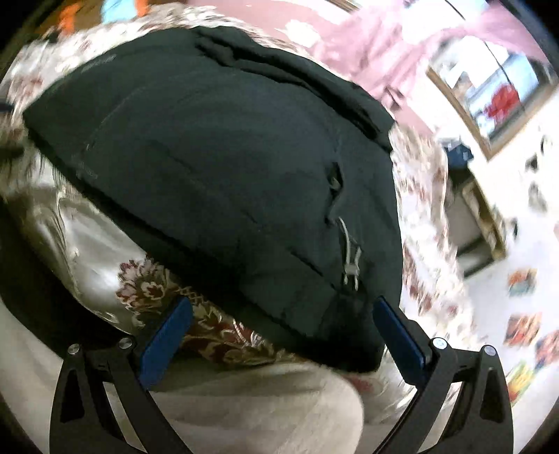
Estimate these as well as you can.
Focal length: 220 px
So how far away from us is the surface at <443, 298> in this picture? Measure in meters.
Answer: 0.359 meters
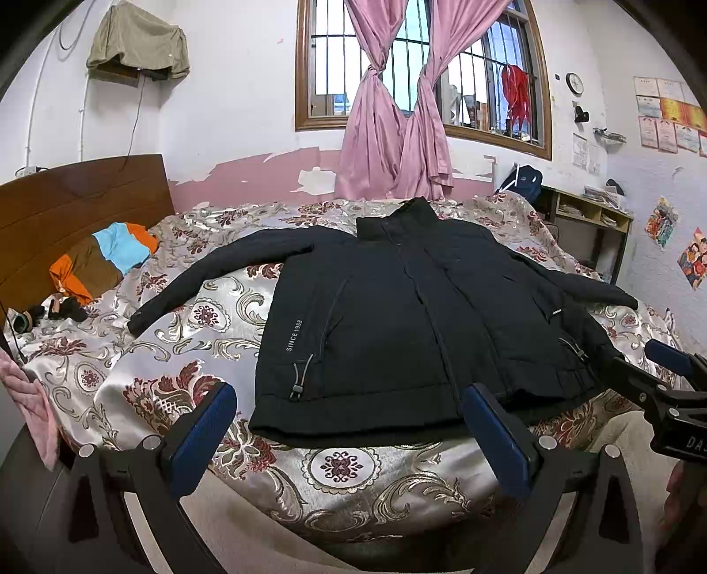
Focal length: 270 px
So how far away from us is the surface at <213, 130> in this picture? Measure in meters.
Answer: 1.226 meters
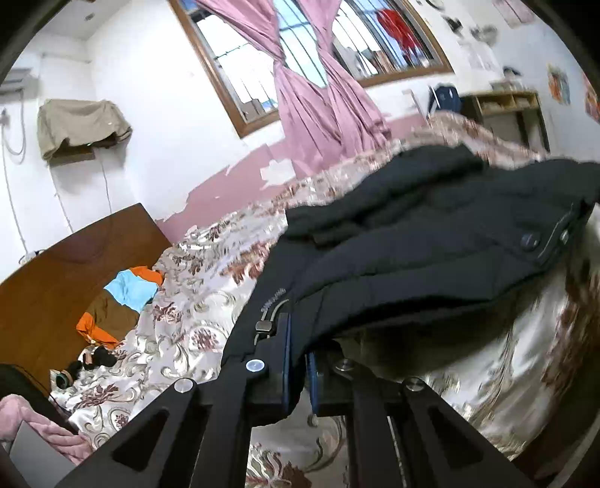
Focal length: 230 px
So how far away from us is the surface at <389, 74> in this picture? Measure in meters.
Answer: 1.107 meters
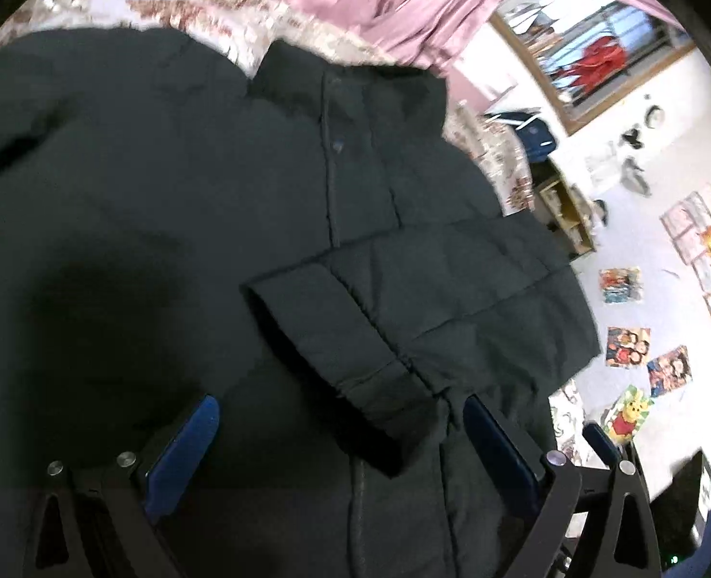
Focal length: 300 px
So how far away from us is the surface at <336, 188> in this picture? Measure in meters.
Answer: 0.200 meters
